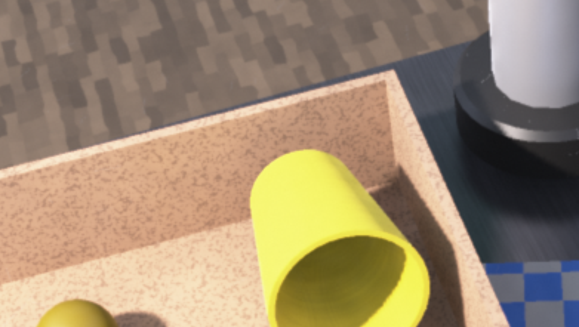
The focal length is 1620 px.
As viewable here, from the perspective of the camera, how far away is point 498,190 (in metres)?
0.862

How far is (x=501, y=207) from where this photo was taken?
0.853m

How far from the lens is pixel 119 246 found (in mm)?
857

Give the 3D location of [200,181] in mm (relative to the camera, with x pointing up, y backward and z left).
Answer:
(-9, -840, 46)

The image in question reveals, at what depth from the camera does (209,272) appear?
0.842 metres

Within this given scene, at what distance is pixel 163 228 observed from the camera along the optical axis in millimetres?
856

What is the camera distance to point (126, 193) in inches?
32.81

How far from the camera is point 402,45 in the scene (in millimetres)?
2302

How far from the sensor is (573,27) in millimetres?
816

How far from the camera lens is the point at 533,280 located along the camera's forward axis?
32.00 inches
